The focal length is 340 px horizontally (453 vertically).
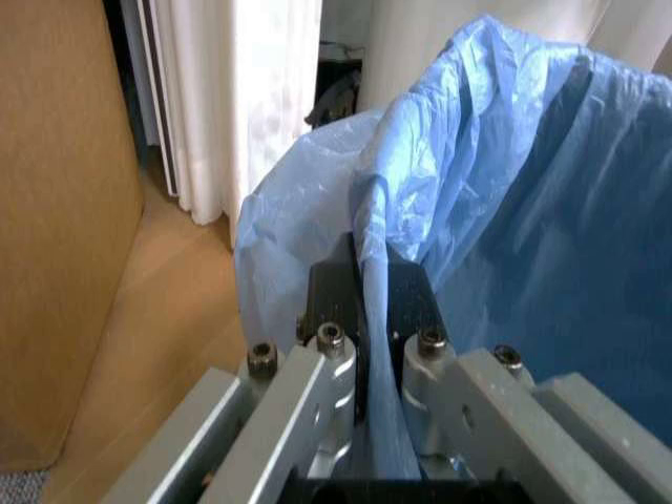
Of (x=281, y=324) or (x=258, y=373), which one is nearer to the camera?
(x=258, y=373)

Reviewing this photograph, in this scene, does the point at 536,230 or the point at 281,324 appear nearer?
the point at 281,324

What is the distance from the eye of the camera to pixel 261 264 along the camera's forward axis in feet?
0.532

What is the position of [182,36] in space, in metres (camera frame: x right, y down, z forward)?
(-0.188, -0.202, 0.423)

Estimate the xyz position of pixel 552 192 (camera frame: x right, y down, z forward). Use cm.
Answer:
(12.3, -2.5, 19.0)

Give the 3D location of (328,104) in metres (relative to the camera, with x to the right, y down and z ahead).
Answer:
(-0.007, -0.144, 0.441)

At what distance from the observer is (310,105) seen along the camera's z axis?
1.864 feet

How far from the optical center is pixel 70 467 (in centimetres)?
36.3

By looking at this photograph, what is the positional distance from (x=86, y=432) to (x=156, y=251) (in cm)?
21.2

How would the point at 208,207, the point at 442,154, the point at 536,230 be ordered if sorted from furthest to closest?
1. the point at 208,207
2. the point at 536,230
3. the point at 442,154

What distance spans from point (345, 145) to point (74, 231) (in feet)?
1.117

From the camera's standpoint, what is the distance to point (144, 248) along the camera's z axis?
52.8 cm

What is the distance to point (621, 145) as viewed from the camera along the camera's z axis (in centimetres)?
17.0

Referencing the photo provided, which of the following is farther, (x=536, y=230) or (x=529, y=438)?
(x=536, y=230)

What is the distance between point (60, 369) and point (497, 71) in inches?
17.25

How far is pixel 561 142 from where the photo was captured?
17.7 cm

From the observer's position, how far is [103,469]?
36.7 cm

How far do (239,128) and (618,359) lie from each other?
420 millimetres

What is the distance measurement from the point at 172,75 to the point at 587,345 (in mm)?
501

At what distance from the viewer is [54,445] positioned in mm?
351

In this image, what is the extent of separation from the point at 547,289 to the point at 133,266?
1.717ft

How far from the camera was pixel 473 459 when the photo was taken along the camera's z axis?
0.075 m

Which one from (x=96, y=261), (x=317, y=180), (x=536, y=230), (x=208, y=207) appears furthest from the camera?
(x=208, y=207)
